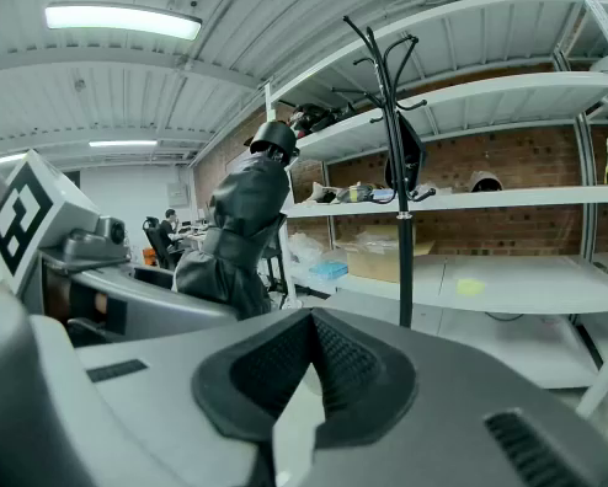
Operator: Determine whether the coat rack at (x=404, y=217) is positioned at a distance of less than 20 cm from the camera. (Y/N)
Robot: N
Operator: Okay, how far behind pixel (x=398, y=209) does pixel (x=346, y=278) sit, in cm? Digits only.
Robot: 32.7
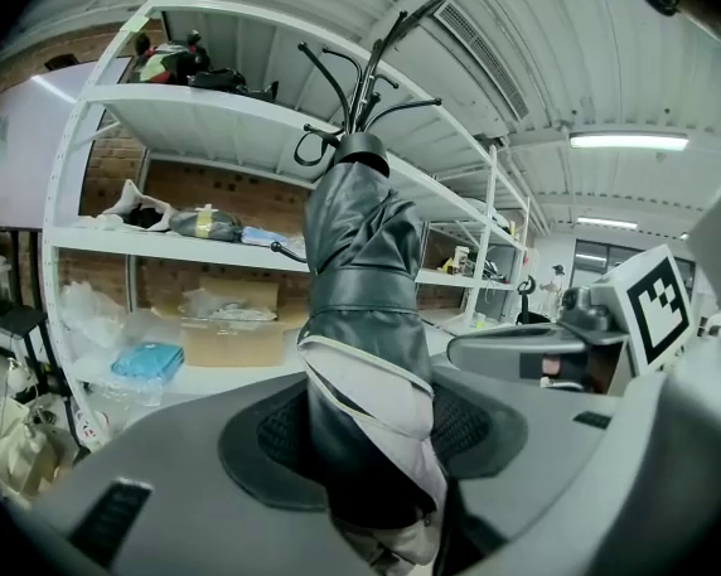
Operator: Determine whether pixel (x=426, y=198) is positioned at a distance of less than 39 cm from the camera. (Y/N)
Robot: N
Operator: Okay, how far behind pixel (x=269, y=401) does pixel (x=407, y=131) sit, in cm? Digits only.
Robot: 83.8
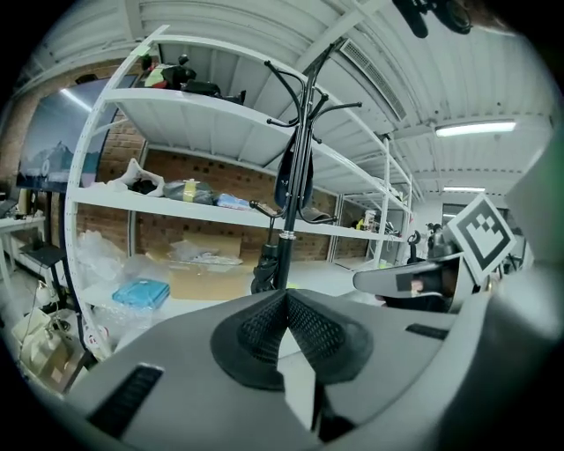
Operator: Determine whether the pole at (x=298, y=198) is positioned at a distance of less than 70 cm from the camera. (Y/N)
Robot: Y
